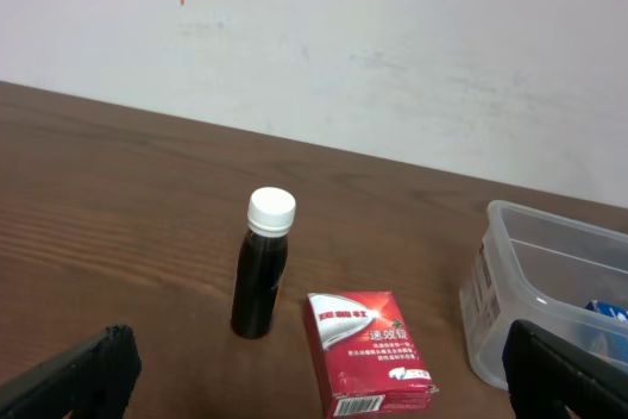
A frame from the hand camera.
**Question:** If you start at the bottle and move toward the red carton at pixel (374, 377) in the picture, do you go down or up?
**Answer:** down

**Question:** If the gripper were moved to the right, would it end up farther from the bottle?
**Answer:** yes

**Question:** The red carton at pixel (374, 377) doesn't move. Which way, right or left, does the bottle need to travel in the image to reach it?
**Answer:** right

